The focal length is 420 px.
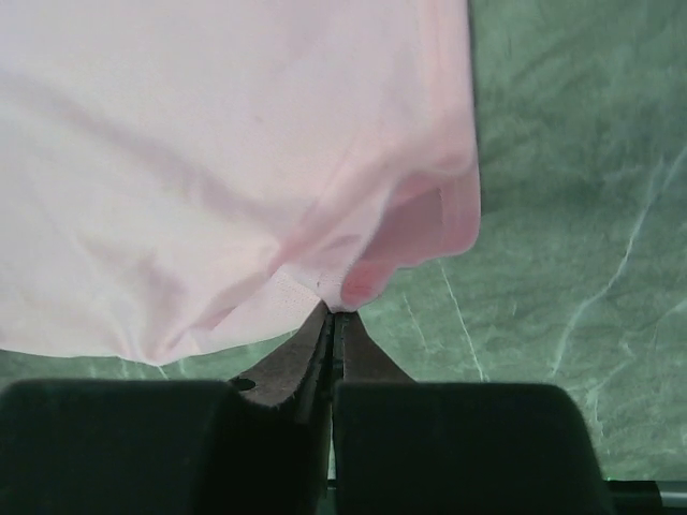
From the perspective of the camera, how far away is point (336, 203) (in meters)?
0.196

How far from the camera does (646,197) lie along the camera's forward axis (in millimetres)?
162

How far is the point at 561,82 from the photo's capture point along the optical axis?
0.500ft

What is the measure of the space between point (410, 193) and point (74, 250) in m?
0.206

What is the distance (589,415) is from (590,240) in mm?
99

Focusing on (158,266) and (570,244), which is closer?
(570,244)

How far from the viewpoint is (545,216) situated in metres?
0.175

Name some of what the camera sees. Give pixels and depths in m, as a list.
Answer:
- hem (409, 241): 0.195 m

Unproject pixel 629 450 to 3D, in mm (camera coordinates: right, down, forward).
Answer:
(145, 102, 218)

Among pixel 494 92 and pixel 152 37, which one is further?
pixel 152 37

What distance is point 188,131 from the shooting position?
0.652 ft

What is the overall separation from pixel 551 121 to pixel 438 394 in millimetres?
156

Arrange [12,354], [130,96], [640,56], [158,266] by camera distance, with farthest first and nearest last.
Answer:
[12,354]
[158,266]
[130,96]
[640,56]

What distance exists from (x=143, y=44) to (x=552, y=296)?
215 mm

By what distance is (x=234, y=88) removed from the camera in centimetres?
18.4

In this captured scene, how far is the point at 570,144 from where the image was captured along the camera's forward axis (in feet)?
0.527

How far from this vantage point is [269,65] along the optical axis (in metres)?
0.176

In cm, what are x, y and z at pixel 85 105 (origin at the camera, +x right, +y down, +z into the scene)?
(-13.2, -7.4, 20.7)
